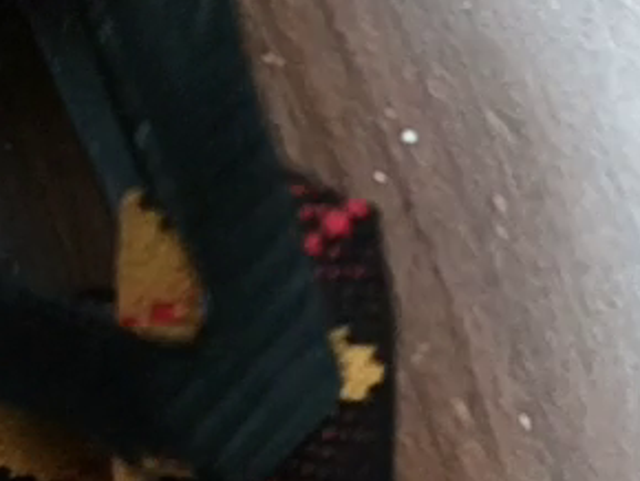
Is the spot at <321, 62> or the spot at <343, 475> the nearer one?

spot at <343, 475>

